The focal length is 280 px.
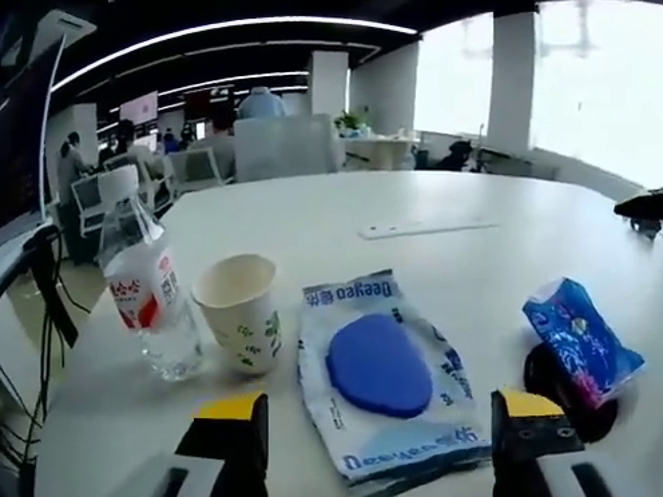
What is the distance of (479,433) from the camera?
0.465 ft

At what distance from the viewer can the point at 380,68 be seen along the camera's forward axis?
4.90 m

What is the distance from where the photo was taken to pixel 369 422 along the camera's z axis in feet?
0.53

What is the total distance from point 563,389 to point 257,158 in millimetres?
1225

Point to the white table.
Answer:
(451, 262)

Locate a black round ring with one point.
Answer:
[567, 389]

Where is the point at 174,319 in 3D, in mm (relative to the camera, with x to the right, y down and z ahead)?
(-122, 50, 187)

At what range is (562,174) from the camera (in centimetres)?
186.1

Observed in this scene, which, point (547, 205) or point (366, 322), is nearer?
point (366, 322)

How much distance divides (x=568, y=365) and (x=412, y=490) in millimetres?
159

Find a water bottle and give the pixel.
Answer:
(149, 282)

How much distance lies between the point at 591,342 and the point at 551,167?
2.64m

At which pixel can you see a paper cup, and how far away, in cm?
[241,310], 17.6 cm

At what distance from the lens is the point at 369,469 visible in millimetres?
115

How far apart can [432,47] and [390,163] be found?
210.2 cm

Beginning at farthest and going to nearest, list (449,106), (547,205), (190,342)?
(449,106) > (547,205) > (190,342)

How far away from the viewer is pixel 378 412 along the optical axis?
6.70 inches

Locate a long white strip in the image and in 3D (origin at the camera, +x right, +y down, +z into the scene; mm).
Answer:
(428, 230), at (172, -34, 486)

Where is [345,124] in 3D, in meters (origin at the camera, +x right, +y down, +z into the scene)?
(0.140, -1.598, 3.410)

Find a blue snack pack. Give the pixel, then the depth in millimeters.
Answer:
(583, 340), 167 millimeters

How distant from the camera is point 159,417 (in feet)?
0.55

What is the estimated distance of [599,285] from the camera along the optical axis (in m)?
0.30

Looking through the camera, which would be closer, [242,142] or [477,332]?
[477,332]
